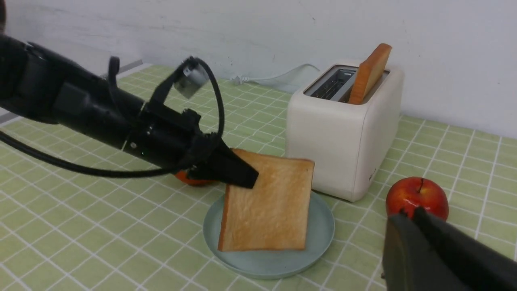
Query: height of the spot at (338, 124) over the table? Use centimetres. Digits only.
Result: 14.6
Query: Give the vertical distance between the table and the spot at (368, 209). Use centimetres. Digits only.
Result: 0.0
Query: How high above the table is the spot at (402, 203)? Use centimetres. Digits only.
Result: 5.9
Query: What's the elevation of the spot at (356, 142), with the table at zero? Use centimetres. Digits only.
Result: 12.5
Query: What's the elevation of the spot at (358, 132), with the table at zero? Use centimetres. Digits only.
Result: 14.0
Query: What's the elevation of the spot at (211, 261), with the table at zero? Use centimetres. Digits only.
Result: 0.0
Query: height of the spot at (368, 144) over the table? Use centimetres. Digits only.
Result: 11.9
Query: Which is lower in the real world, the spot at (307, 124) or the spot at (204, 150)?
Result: spot at (307, 124)
